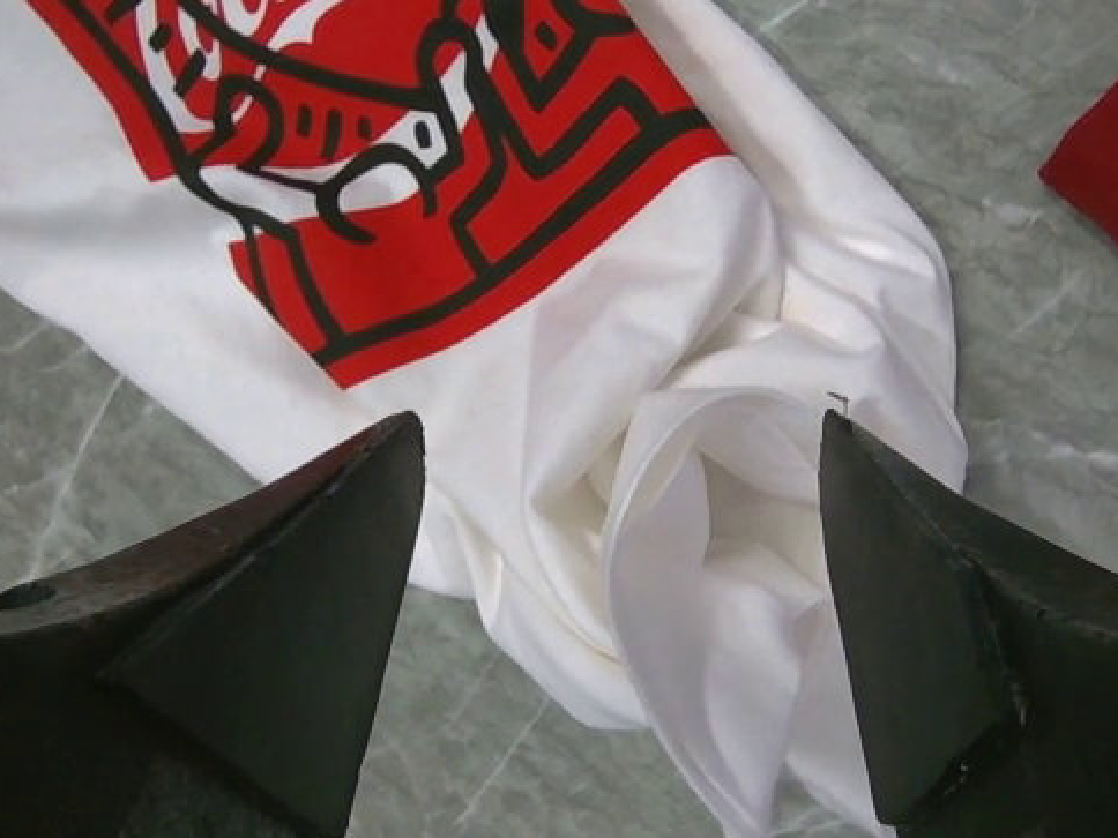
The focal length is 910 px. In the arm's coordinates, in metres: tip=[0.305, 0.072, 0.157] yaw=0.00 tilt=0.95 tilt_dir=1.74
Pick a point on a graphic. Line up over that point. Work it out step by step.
Graphic: at (336, 38)
Spot straight below the gripper: (699, 420)
Error right in the image ≈ -0.136 m
Error up in the image ≈ 0.126 m
Image right, in the arm's axes = (cos(yaw), sin(yaw)) = (cos(0.00), sin(0.00)) = (1.000, 0.000)
Image up, in the arm's axes = (-sin(yaw), cos(yaw)) = (0.000, 1.000)
Move = error right × image right + error up × image up = -0.136 × (1.000, 0.000) + 0.126 × (0.000, 1.000) = (-0.136, 0.126) m
New position = tip + move = (0.305, 0.072) + (-0.136, 0.126) = (0.169, 0.198) m
Distance to move = √((-0.136)² + 0.126²) = 0.185 m
Lined up before the move (within 0.02 m)? 0.185 ≥ 0.02, so no
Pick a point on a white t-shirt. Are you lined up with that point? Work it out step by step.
White t-shirt: at (349, 160)
Spot straight below the gripper: (699, 420)
Error right in the image ≈ -0.137 m
Error up in the image ≈ 0.086 m
Image right, in the arm's axes = (cos(yaw), sin(yaw)) = (cos(0.00), sin(0.00)) = (1.000, 0.000)
Image up, in the arm's axes = (-sin(yaw), cos(yaw)) = (0.000, 1.000)
Move = error right × image right + error up × image up = -0.137 × (1.000, 0.000) + 0.086 × (0.000, 1.000) = (-0.137, 0.086) m
New position = tip + move = (0.305, 0.072) + (-0.137, 0.086) = (0.168, 0.158) m
Distance to move = √((-0.137)² + 0.086²) = 0.162 m
Lined up (within 0.02 m)? 0.162 ≥ 0.02, so no
